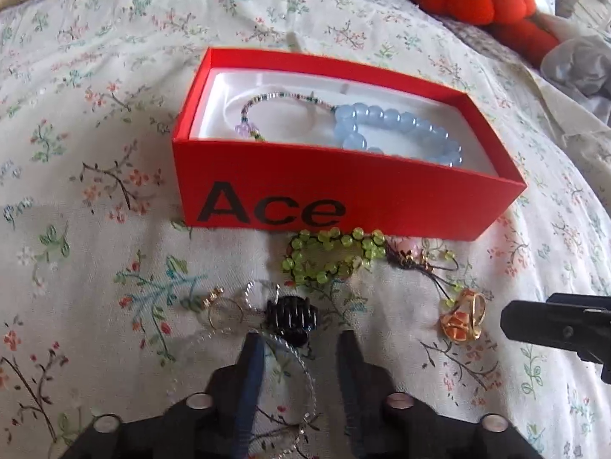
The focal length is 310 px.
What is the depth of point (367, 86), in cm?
17.8
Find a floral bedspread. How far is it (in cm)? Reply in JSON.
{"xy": [84, 269], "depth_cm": 12.7}
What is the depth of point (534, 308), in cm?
11.0
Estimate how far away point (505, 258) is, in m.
0.188
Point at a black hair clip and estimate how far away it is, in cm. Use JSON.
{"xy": [292, 318], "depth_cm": 13.8}
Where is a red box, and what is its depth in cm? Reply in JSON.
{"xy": [233, 183], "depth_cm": 12.9}
